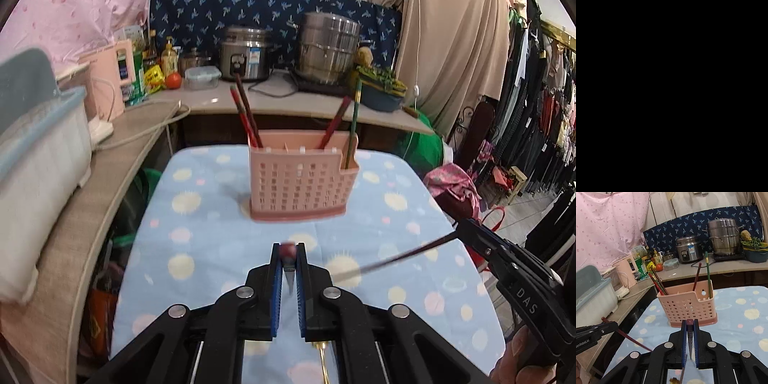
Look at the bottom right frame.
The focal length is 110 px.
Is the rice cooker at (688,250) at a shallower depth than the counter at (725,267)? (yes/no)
no

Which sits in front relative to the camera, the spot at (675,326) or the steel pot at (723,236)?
spot at (675,326)

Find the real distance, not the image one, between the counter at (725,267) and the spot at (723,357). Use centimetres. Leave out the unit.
76.8

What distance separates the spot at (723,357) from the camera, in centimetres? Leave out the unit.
5.6

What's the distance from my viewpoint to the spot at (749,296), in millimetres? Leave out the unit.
406

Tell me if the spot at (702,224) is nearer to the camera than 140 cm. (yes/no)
yes

